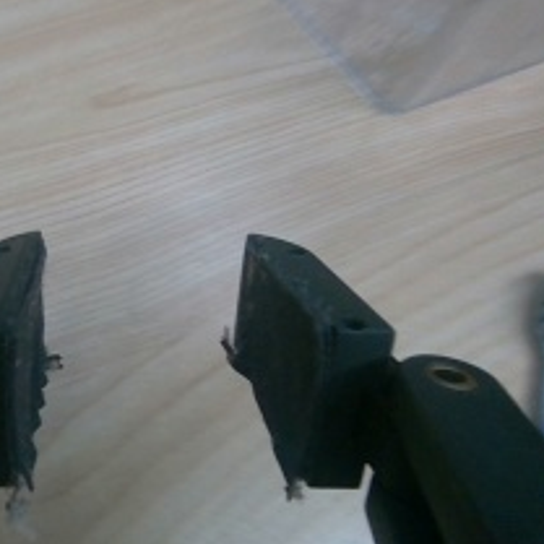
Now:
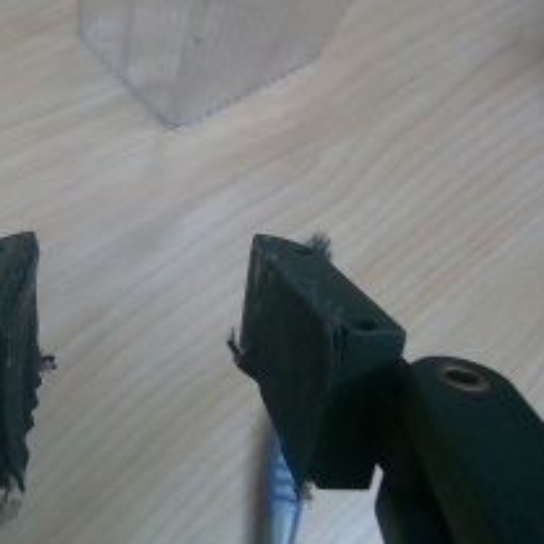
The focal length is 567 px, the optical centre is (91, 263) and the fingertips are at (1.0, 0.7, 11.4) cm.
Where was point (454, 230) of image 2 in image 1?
out of view
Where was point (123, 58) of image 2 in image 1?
[332, 28]
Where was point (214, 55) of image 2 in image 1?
[450, 42]
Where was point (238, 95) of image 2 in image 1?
[466, 85]
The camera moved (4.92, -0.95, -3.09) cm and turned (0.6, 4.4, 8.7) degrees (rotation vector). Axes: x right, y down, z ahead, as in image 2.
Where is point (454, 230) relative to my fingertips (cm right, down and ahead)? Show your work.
Match in image 1: out of view, so can't triangulate
Depth by eye ≈ 23.5 cm
Right of the camera ≈ 15.2 cm
Down from the camera ≈ -1.4 cm
From the fingertips = (right, down, depth) - fingertips = (15.2, -1.4, 23.5) - (1.0, 0.7, 11.4) = (14.2, -2.1, 12.1) cm
Is that point where the fingertips would close? no
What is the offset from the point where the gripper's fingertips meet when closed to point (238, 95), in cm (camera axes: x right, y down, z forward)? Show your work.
Match in image 1: (466, 85)
Lens distortion: small
With the camera's turn undone = (466, 85) rotated by (-0.6, -4.4, -8.7) degrees = (377, 50)
Disparity in x = 377 - 238 = 139 px
Pixels from centre = 377 - 91 = 286 px
Depth = (focal length * move right - pixels from centre * move ahead) / disparity = (567 * 4.92 - 286 * (-3.09)) / 139 = (2789.64 - (-883.74)) / 139 = 3673.38 / 139 = 26.4 cm
Right of the camera = (x - centre x) * depth / focal length = (238 - 91) * 26.4 / 567 = 6.8 cm
Down from the camera = (y - centre y) * depth / focal length = (95 - 263) * 26.4 / 567 = -7.8 cm
From the fingertips = (right, down, depth) - fingertips = (6.8, -7.8, 26.4) - (1.0, 0.7, 11.4) = (5.8, -8.5, 15.0) cm
Is that point where the fingertips would close? no
